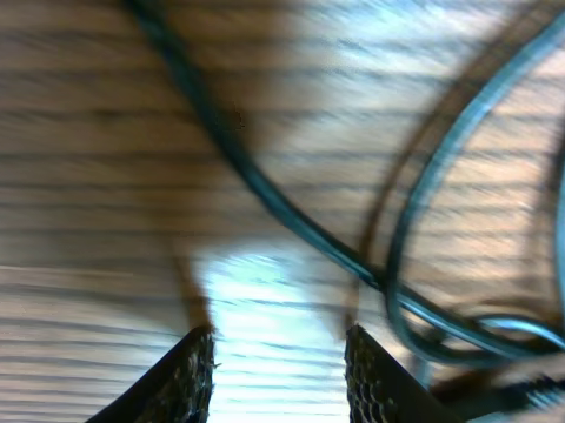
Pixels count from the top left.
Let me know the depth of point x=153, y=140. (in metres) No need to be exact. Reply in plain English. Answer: Seen from the camera, point x=153, y=140 lies at a depth of 0.07 metres.
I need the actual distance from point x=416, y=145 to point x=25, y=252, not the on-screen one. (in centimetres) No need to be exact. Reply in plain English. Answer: In the real scene, point x=416, y=145 and point x=25, y=252 are separated by 8 centimetres, point to point.
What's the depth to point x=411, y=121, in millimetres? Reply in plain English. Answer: Point x=411, y=121 appears at a camera distance of 75 millimetres.
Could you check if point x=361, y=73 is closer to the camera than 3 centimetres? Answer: No
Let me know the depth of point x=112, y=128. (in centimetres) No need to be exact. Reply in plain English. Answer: Point x=112, y=128 sits 7 centimetres from the camera.
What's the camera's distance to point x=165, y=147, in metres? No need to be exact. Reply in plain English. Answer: The distance between the lens and point x=165, y=147 is 0.07 metres.
